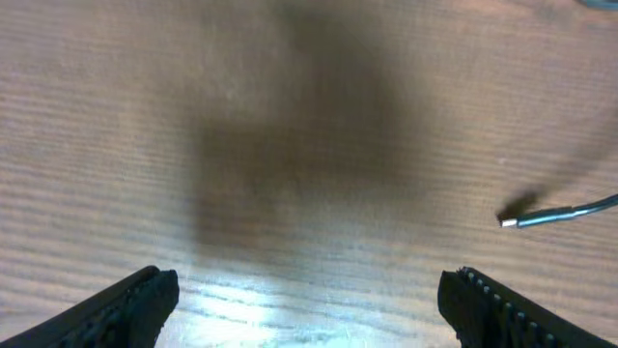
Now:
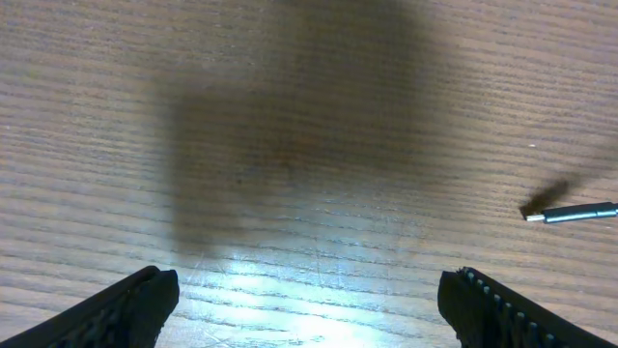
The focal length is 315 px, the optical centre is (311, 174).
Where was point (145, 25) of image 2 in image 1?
[182, 65]
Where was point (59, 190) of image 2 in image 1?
[101, 198]
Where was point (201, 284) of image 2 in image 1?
[217, 283]
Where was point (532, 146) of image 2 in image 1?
[501, 162]
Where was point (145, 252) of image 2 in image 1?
[170, 253]
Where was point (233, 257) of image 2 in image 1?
[246, 258]
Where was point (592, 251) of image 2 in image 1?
[564, 255]
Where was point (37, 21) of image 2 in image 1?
[98, 63]
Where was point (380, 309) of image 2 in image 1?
[378, 309]
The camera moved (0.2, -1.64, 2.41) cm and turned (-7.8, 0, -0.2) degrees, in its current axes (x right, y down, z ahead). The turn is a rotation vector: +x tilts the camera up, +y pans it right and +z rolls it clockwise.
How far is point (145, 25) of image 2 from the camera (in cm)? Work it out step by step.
Same point in image 1: (182, 65)
Lens distortion: small
Corrected for the turn = (182, 65) rotated by (7.8, 0, 0.2) degrees = (175, 14)
Parallax in x = 175 − 145 = 30 px
Pixels from centre = 175 − 311 = -136 px
Depth = (focal length × move right − pixels from centre × move ahead) ÷ parallax = (315 × 0.2 − (-136) × 2.41) ÷ 30 = (63 − (-327.76)) ÷ 30 = 390.76 ÷ 30 = 13.0 cm
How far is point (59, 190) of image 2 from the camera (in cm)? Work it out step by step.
Same point in image 1: (101, 198)
Lens distortion: small
Corrected for the turn = (101, 198) rotated by (7.8, 0, 0.2) degrees = (101, 154)
Parallax in x = 101 − 59 = 42 px
Pixels from centre = 101 − 311 = -210 px
Depth = (focal length × move right − pixels from centre × move ahead) ÷ parallax = (315 × 0.2 − (-210) × 2.41) ÷ 42 = (63 − (-506.1)) ÷ 42 = 569.1 ÷ 42 = 13.6 cm
